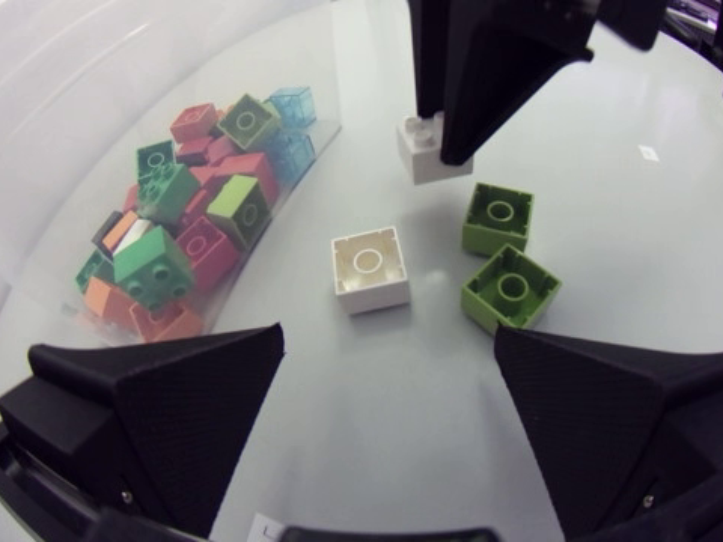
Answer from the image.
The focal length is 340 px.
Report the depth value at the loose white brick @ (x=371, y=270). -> About 15.1 cm.
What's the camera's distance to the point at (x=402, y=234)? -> I'd estimate 18.5 cm.
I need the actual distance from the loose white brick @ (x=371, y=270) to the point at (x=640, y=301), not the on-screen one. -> They're about 13.9 cm apart.
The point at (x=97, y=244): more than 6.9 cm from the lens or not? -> Yep.
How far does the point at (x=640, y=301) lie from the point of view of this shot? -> About 13.0 cm from the camera.
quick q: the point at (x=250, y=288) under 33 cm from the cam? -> Yep.
